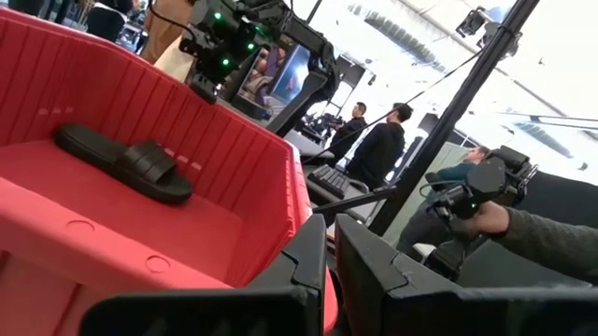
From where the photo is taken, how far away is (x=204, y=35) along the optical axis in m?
0.566

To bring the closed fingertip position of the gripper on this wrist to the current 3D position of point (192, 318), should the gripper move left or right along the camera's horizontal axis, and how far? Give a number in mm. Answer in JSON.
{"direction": "left", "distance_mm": 23}

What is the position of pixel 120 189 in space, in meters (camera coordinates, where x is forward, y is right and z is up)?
(0.517, -0.311, -0.032)

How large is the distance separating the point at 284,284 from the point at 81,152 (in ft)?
1.967

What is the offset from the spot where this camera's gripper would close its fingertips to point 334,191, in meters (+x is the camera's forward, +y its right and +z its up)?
(1.015, 0.111, -0.057)

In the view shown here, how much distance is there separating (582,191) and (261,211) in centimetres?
310.2

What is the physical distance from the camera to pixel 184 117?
1.858 feet

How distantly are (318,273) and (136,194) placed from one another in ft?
1.804

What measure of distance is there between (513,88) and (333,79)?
5040mm

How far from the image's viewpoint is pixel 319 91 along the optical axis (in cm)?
74.6

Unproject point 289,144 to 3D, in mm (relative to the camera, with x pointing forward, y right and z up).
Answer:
(585, -23, 52)

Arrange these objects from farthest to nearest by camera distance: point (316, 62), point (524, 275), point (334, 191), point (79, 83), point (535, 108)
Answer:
point (535, 108) > point (524, 275) > point (334, 191) > point (316, 62) > point (79, 83)

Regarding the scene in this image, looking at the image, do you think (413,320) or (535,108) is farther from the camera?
(535,108)

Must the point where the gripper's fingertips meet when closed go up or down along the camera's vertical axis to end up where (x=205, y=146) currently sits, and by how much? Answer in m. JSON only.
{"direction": "up", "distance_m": 0.068}

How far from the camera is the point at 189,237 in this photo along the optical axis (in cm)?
50.5

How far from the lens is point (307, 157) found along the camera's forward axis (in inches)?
49.90

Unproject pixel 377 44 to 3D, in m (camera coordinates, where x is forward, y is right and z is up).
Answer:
(4.975, 1.250, 2.097)

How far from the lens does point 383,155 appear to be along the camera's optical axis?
2.952 metres

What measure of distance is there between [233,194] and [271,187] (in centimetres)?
13.0

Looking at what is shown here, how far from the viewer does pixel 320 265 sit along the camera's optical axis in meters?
0.068

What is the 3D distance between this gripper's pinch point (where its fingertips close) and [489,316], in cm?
7.4

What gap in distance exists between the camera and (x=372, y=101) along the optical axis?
5088 mm

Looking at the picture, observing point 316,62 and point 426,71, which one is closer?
point 316,62

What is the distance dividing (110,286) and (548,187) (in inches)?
140.43

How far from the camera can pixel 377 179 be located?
2.960m

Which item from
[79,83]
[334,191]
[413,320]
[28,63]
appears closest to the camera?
[413,320]
